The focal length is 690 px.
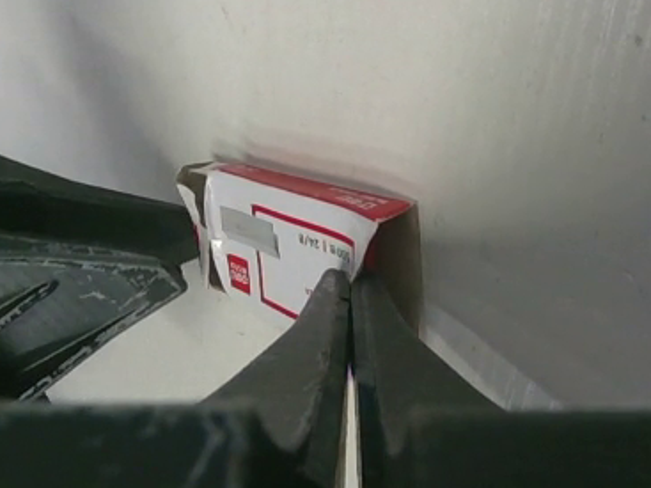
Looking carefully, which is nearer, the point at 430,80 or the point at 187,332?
the point at 430,80

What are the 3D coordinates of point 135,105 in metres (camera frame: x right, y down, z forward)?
(-0.067, -0.049, 0.243)

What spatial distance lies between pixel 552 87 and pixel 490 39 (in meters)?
0.015

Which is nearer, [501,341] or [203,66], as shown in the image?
[501,341]

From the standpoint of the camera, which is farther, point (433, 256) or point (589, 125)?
point (433, 256)

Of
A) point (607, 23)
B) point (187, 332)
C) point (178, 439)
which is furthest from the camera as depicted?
point (187, 332)

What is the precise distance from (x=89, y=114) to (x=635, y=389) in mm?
241

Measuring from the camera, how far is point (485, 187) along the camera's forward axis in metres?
0.124

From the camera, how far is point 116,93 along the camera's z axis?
0.255m

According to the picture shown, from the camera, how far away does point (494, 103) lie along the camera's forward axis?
11.7 cm

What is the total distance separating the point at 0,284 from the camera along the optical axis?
200 mm

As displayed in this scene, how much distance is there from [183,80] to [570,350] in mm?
141

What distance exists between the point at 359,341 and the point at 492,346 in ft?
0.127

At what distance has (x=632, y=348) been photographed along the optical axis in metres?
0.109

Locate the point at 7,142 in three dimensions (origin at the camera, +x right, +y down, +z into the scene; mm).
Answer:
(-187, -60, 413)

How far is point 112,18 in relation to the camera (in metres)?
0.240

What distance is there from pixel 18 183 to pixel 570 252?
169 millimetres

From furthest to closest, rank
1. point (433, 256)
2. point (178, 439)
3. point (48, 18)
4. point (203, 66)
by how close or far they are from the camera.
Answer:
point (48, 18)
point (203, 66)
point (433, 256)
point (178, 439)

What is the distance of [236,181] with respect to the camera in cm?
17.5

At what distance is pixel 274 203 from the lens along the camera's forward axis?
16.4 cm

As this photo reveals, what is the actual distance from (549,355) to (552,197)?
3.0 centimetres

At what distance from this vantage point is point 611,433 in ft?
0.108

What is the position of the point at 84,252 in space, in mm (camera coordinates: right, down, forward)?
(-66, 2, 193)
